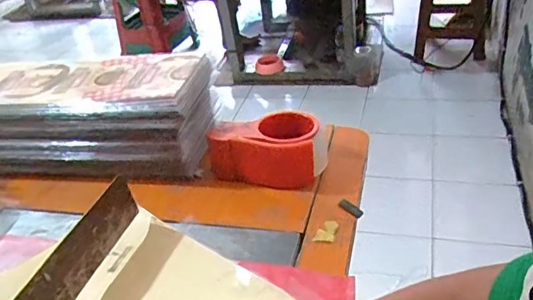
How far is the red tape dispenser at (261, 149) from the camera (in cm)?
62.1
